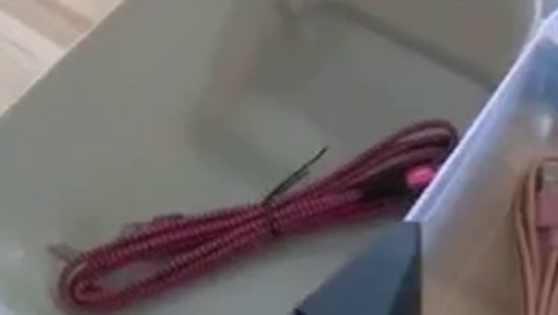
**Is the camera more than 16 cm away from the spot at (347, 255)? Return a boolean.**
true

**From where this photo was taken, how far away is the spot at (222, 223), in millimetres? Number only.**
295

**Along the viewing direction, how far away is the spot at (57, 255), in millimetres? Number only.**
300

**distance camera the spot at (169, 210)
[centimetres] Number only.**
32

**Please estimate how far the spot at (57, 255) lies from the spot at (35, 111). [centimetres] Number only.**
6

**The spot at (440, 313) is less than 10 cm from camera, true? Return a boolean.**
false

